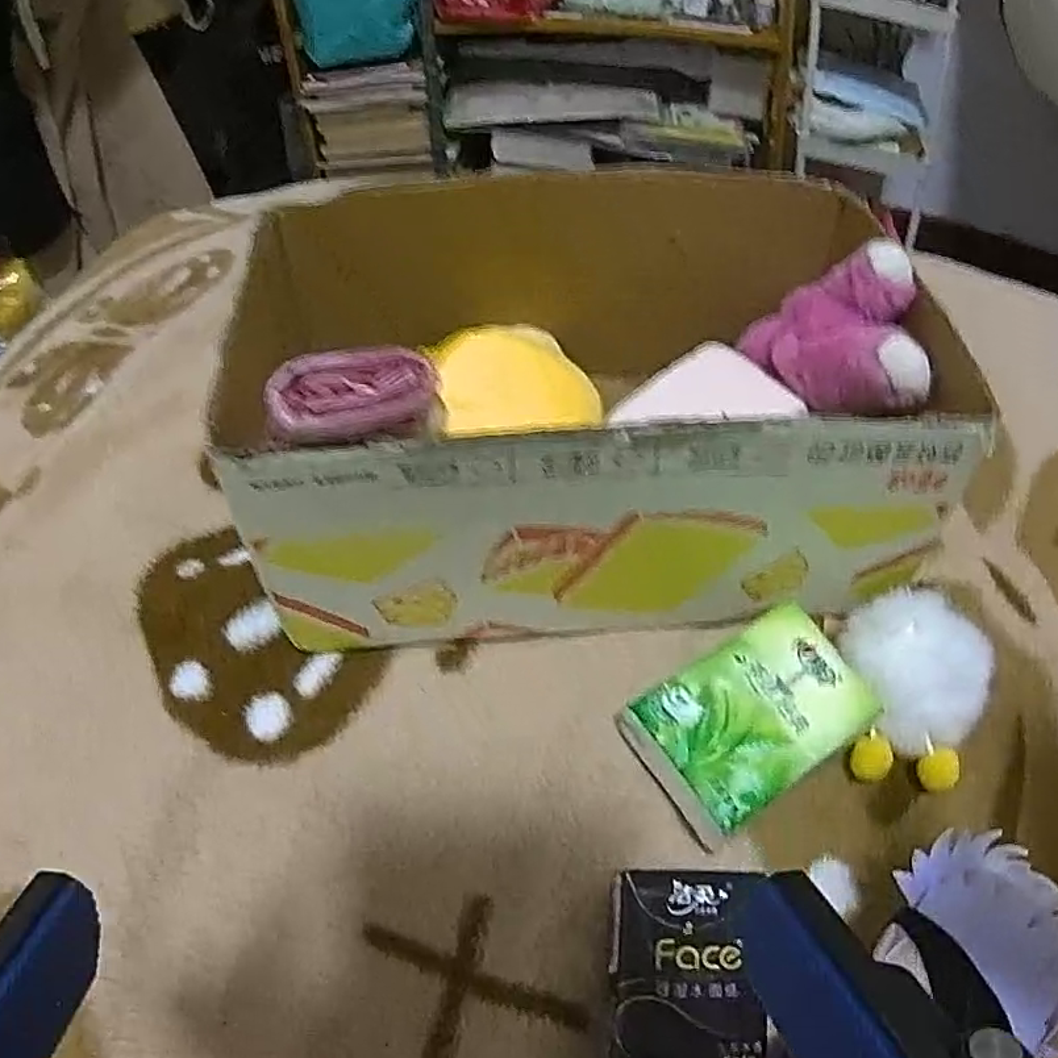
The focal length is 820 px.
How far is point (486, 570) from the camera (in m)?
0.262
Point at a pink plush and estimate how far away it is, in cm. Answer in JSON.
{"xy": [842, 325], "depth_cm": 24.8}
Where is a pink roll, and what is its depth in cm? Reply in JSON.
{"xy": [348, 394], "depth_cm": 20.0}
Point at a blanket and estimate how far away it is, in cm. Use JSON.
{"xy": [119, 792], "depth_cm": 28.2}
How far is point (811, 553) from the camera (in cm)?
25.4
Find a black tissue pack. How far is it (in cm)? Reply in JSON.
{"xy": [682, 978], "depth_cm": 21.3}
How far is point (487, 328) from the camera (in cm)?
33.8
